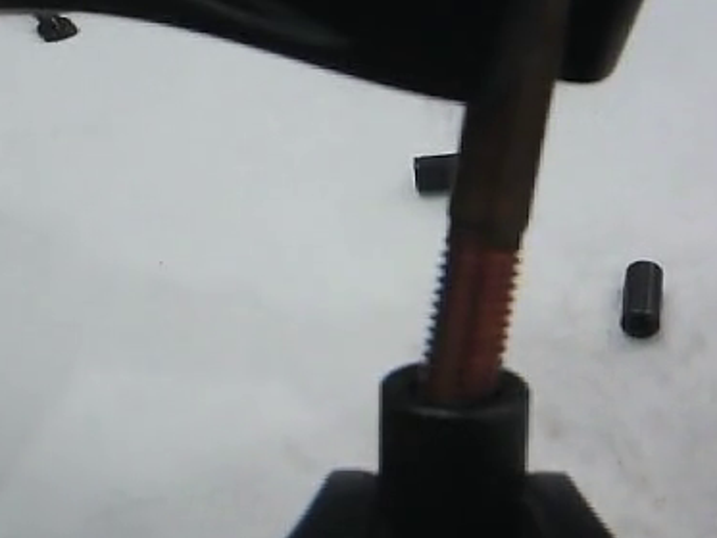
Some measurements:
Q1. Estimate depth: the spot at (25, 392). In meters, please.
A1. ~0.419 m

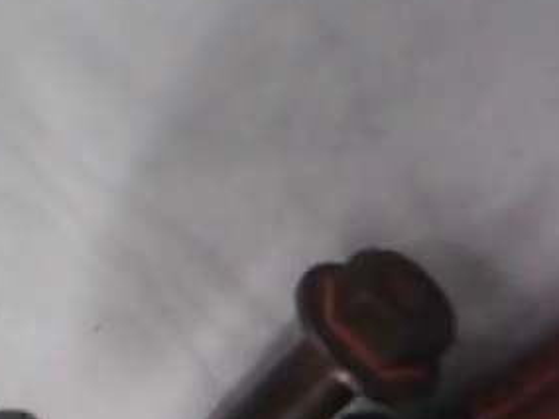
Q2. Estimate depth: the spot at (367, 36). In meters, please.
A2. ~0.115 m

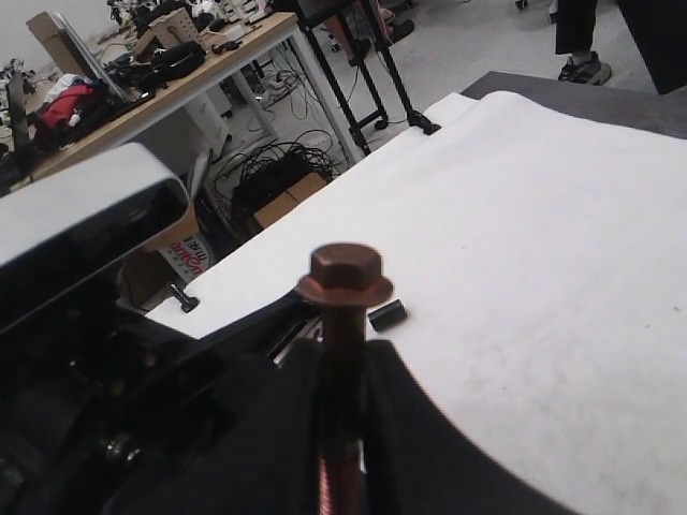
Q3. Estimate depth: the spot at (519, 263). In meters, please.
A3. ~0.474 m

